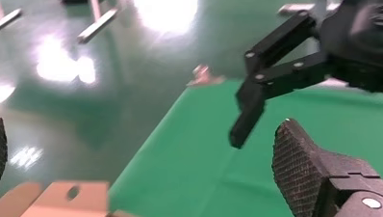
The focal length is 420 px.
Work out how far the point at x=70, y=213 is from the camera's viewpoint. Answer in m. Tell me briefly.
0.59 metres from the camera.
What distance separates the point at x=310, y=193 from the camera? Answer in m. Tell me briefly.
0.14 metres from the camera.
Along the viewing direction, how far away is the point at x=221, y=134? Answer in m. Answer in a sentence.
It's 0.76 metres away.
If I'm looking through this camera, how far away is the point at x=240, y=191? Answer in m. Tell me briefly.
Depth: 0.65 metres.
